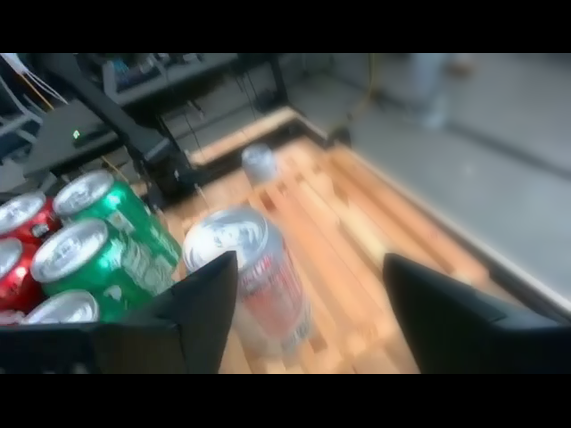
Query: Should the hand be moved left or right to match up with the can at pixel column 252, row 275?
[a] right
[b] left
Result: [b] left
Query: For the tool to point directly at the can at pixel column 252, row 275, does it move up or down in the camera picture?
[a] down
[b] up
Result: [a] down
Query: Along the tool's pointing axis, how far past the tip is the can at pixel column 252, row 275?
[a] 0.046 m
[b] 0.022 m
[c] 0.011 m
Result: [a] 0.046 m
